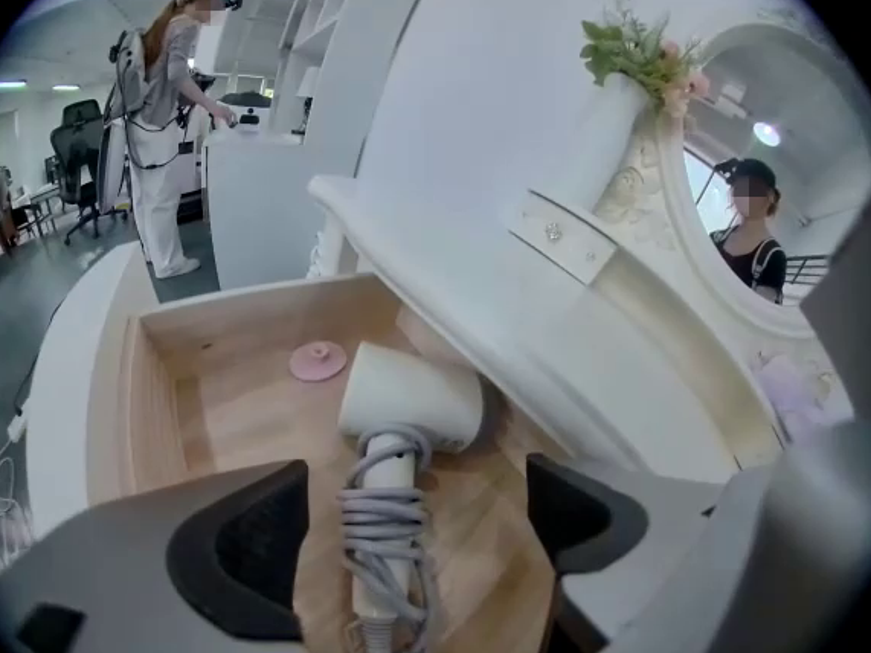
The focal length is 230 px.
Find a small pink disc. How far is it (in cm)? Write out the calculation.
Position in the image: (318, 362)
Endpoints: (318, 340), (318, 382)
Size in the image = 382 - 340 = 42 px
Actual size ~ 3.9 cm
Depth = focal length * actual size / size in the image = 230 * 3.9 / 42 = 21.4 cm
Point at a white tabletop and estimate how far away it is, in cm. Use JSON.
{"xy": [543, 340], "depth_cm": 13.1}
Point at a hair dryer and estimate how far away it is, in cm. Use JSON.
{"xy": [391, 470], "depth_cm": 12.8}
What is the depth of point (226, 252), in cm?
71.0
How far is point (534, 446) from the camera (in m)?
0.185
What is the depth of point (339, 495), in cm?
11.3
